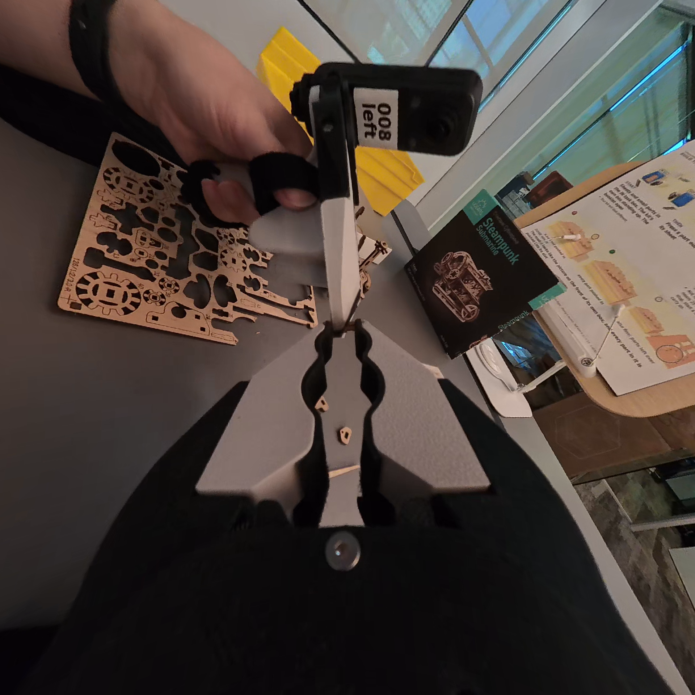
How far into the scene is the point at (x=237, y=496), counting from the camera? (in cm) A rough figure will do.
6 cm.
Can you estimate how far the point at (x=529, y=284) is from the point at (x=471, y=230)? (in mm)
127 mm.
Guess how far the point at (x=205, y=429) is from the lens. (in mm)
78 mm.
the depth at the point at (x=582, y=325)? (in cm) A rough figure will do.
39 cm.
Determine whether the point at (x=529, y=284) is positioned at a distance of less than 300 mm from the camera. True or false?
False.
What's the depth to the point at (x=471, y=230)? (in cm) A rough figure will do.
44 cm.
